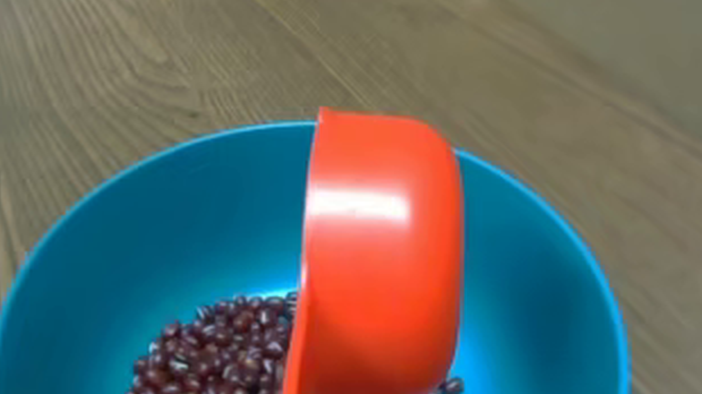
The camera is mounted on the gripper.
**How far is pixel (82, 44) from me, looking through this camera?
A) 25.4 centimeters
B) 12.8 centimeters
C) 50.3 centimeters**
C)

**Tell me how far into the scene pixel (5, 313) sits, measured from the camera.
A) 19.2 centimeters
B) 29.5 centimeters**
A)

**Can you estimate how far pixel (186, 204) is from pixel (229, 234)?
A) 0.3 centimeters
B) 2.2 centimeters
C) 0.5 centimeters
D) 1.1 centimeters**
B)

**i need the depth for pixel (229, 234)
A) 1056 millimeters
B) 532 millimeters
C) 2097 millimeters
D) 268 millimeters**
D)

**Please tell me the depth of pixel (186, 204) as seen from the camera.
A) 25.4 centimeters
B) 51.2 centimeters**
A)

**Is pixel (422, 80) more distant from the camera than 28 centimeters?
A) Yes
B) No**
A)

